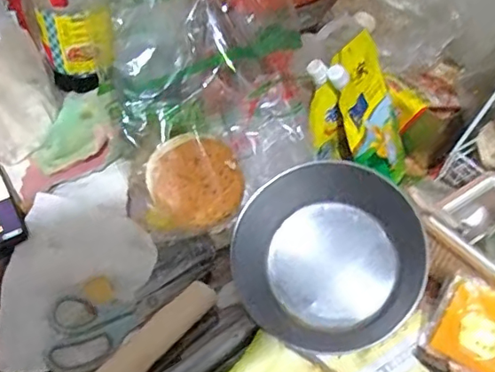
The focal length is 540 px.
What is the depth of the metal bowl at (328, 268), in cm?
52.1
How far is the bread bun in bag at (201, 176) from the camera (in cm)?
55.8
